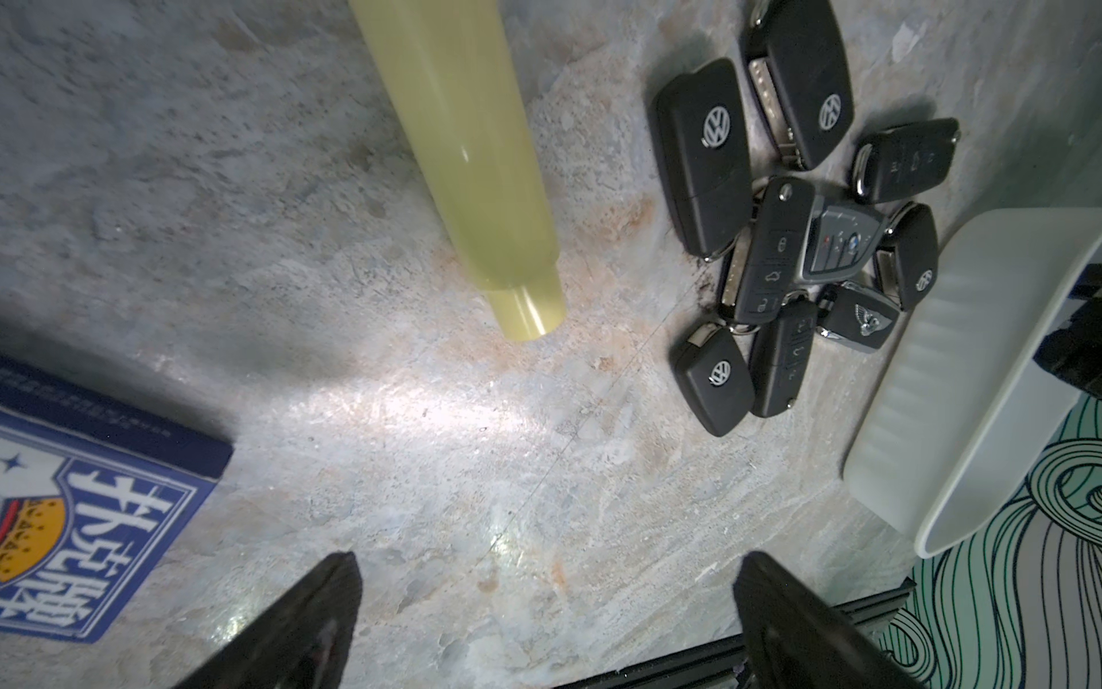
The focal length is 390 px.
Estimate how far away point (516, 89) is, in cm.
10.0
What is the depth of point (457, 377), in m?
0.149
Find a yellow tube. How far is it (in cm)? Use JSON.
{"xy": [438, 46], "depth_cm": 8.5}
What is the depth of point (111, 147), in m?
0.091
